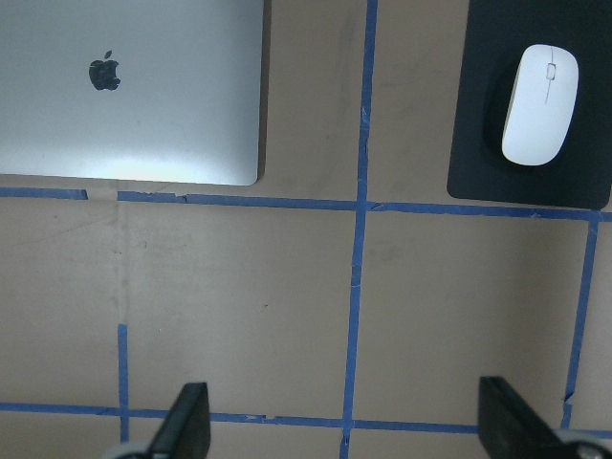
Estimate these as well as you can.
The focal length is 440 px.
### What's the range from the camera to the surface at (327, 54)?
~43.2 centimeters

### If I'm looking through this camera, how far away is the surface at (489, 311)?
~46.8 centimeters

### distance from camera to the surface at (551, 293)?
~46.3 centimeters

### How far does the camera sit from the surface at (269, 116)?
~44.2 centimeters

